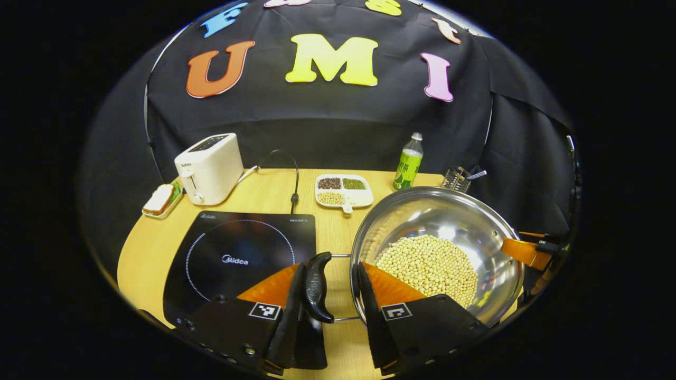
distance camera the spot at pixel <363, 204>
No need to be exact.
Somewhere near 397 mm.
Is the spot at pixel <257, 117> out past 1000 mm from the camera? (yes/no)
no
How far away from the viewer does the spot at pixel <362, 66> sit? No need to be exact.
About 453 mm from the camera.
distance from camera to the spot at pixel <446, 191>? No need to be exact.
It's about 231 mm away.
